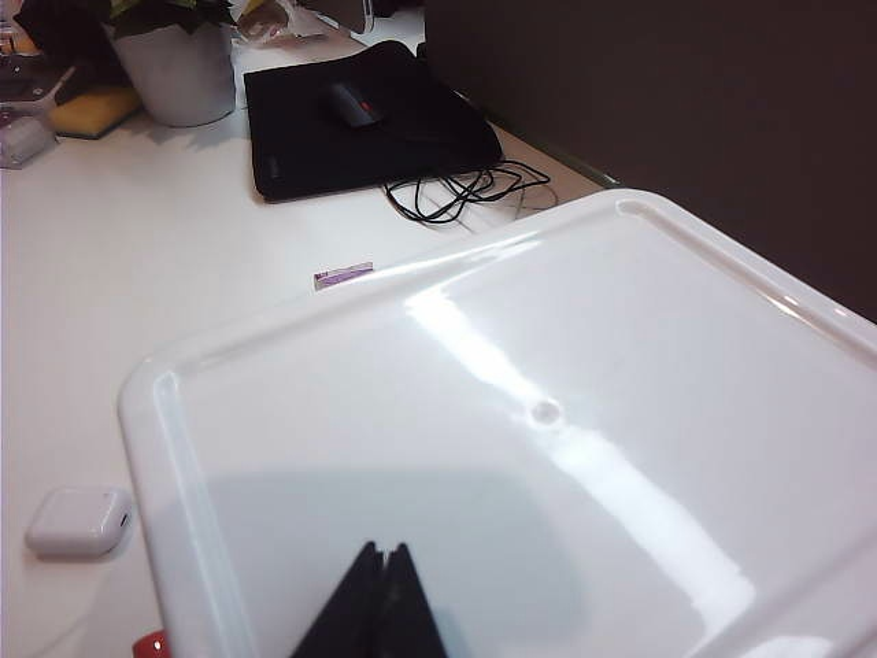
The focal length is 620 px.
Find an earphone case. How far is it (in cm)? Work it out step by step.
Pixel: (78, 522)
Endpoints: (78, 488), (78, 559)
Size in the image = 559 - 488 = 71 px
Real size ≈ 4.4 cm
Distance from the camera = focal length × real size / size in the image = 620 × 4.4 / 71 = 38.4 cm
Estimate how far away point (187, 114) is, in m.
0.832
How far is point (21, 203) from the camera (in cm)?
71.2
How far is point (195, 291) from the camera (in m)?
0.581
